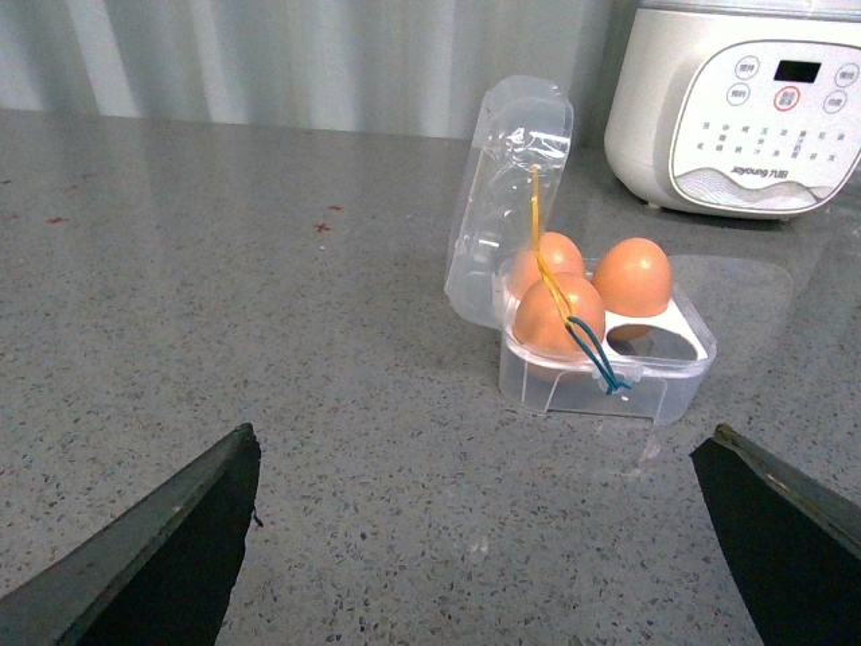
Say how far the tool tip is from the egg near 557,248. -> About 19.0 centimetres.
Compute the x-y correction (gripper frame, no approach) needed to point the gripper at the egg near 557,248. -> Right by 5.6 centimetres and down by 3.0 centimetres.
